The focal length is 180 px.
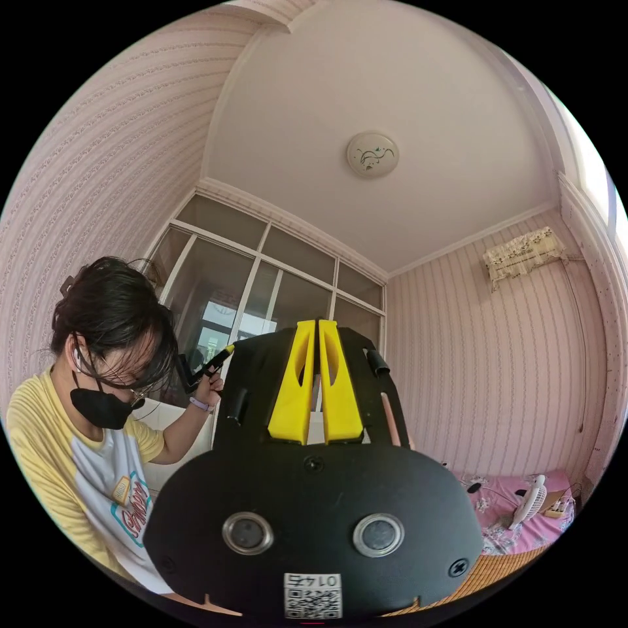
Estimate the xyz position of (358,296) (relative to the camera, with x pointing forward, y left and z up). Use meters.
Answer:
(2.596, -0.651, 0.348)

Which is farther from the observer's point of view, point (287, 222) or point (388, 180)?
point (287, 222)

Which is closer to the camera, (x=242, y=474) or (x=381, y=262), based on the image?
(x=242, y=474)

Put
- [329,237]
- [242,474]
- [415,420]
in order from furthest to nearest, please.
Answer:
[329,237], [415,420], [242,474]

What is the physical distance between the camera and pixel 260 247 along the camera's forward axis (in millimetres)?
1946

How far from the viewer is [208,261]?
1.70m

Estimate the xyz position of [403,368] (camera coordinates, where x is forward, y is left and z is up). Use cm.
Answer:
(227.4, -122.2, -66.6)

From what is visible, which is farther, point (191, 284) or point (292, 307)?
point (292, 307)

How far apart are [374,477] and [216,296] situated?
1966 mm

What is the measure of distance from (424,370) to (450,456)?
43.80 inches

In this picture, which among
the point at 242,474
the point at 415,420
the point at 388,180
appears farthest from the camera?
the point at 415,420

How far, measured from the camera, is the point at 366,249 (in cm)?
249.4

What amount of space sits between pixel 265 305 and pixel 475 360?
2394mm

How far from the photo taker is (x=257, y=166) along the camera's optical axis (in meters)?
1.49

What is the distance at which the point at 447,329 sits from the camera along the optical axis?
1.88 metres

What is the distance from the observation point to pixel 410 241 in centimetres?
215.3

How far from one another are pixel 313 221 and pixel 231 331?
1.67 metres

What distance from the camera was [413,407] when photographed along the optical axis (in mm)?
1970

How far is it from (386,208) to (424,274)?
3.757 ft

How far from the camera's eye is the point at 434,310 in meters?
2.11

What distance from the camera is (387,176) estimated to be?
1.42 metres

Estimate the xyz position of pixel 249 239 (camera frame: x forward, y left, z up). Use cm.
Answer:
(193.0, 75.3, 93.2)

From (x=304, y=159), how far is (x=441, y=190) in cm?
146.7
